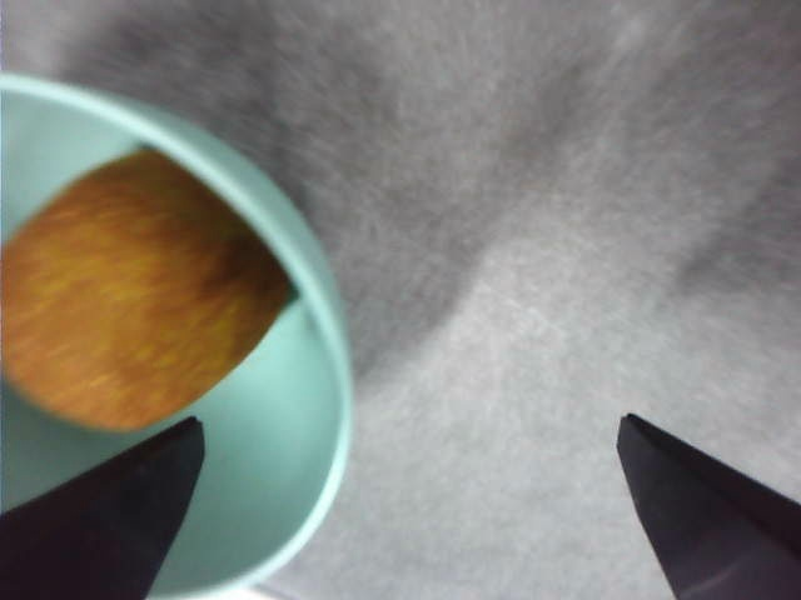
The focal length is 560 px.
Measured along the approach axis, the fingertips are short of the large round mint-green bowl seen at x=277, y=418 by 3.3 centimeters.
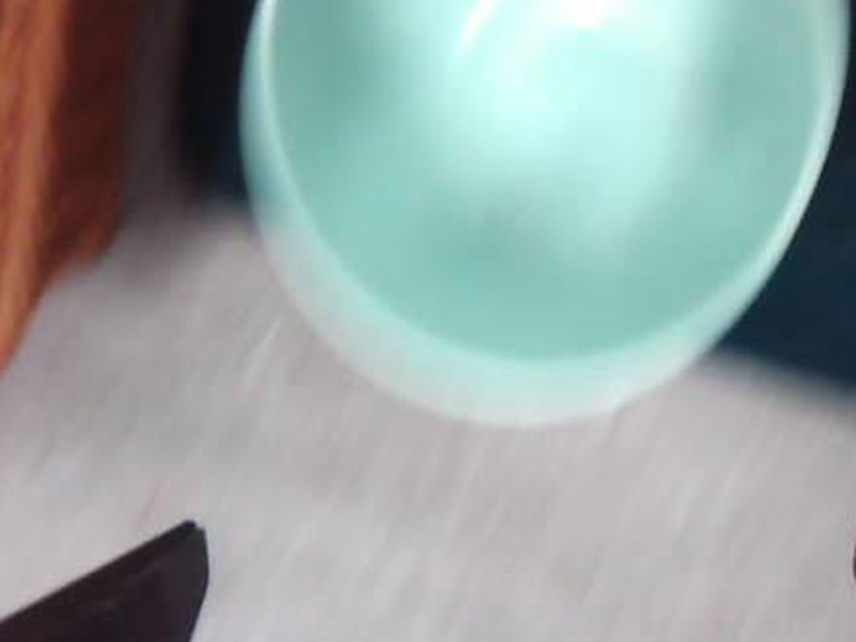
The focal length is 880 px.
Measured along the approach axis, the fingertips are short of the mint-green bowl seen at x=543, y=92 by 12.8 centimeters.
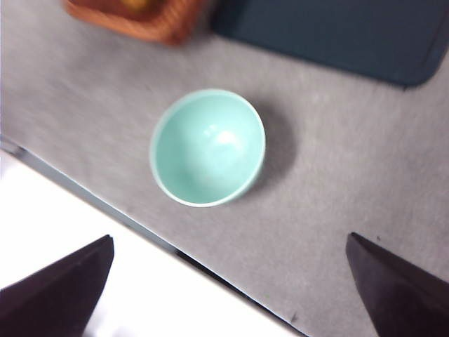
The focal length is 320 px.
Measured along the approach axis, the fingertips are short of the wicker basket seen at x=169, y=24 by 28.7 centimeters.
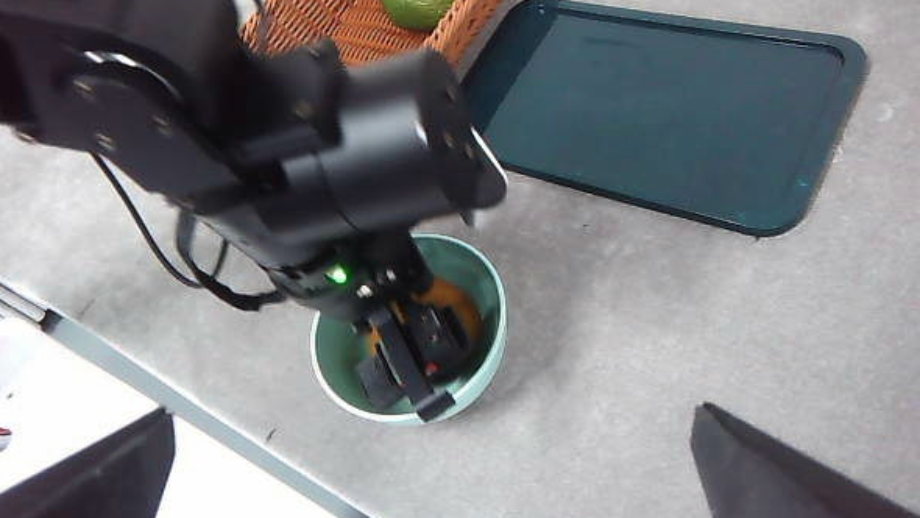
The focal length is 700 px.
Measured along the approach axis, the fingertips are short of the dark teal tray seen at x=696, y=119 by 37.6 centimeters.
